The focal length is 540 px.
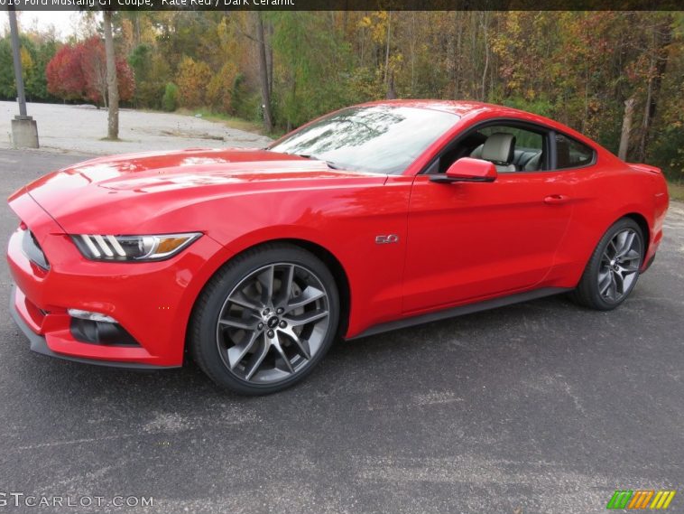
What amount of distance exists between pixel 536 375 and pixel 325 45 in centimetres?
2080

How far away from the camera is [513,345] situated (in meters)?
3.54

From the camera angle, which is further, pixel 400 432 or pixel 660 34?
pixel 660 34

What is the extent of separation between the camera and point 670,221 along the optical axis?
8477 millimetres

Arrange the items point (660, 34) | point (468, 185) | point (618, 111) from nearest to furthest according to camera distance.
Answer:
point (468, 185) < point (660, 34) < point (618, 111)

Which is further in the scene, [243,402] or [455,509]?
[243,402]

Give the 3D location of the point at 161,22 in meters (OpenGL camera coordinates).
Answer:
(-19.07, 24.71, -56.82)

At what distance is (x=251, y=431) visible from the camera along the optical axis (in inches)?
95.7

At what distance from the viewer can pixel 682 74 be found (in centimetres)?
1369

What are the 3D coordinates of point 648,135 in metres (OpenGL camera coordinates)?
(8.88, 3.53, -15.68)

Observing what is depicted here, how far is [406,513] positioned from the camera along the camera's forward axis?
6.56ft

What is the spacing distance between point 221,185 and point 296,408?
114 cm

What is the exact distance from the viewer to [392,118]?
12.0ft

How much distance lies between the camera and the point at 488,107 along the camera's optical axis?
11.7 ft

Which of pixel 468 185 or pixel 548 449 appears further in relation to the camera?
pixel 468 185

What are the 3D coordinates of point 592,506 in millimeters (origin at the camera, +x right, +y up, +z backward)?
(980, -975, -2102)

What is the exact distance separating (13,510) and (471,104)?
338 cm

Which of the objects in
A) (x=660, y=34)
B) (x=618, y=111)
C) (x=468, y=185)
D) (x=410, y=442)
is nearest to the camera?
(x=410, y=442)

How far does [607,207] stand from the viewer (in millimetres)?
3967

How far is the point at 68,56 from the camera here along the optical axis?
5649 centimetres

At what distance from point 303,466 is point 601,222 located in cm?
291

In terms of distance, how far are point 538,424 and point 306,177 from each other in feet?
5.54

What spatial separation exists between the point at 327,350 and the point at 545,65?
1618 cm
